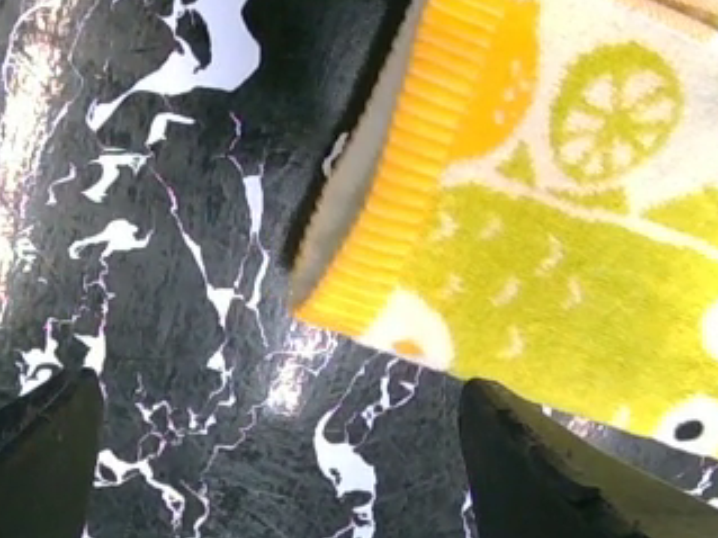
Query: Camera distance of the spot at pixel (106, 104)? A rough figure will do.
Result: 23 cm
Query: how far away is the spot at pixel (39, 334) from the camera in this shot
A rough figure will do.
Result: 25 cm
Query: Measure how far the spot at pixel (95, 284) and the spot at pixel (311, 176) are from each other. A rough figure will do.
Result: 7 cm
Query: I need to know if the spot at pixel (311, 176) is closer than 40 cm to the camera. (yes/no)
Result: yes
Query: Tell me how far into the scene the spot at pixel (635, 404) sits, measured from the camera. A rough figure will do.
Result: 27 cm
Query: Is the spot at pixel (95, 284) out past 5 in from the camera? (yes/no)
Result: yes
